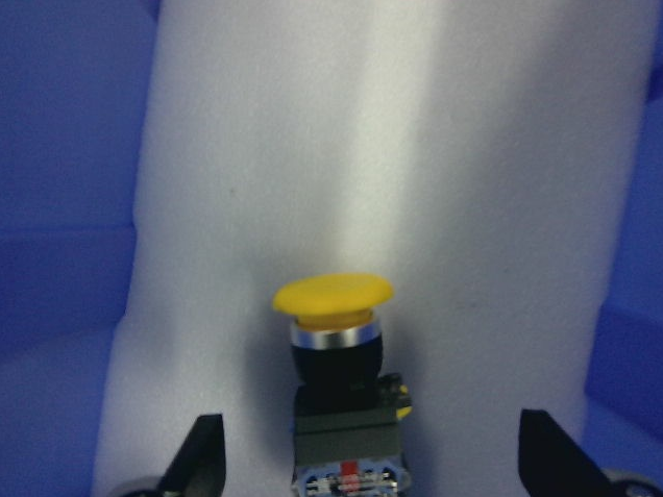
what depth is the spot at pixel (293,299) at
(Unit: centimetres)
15.4 cm
Depth reading at the spot at pixel (411,371)? (Unit: centimetres)
17.8 cm
camera to the spot at pixel (433,282) distance pls
(Unit: centimetres)
17.6 cm
Between the spot at pixel (427,248) and the spot at pixel (526,376), what's the distance? (Unit: centimetres)
6.0 cm
how far the spot at pixel (293,299) from the spot at pixel (411,371)
(Unit: centimetres)
5.6 cm
Give the depth of the spot at pixel (651,187) relative to the camera. (Unit: centimetres)
16.2 cm
The spot at pixel (427,248) — depth? (Unit: centimetres)
17.6 cm
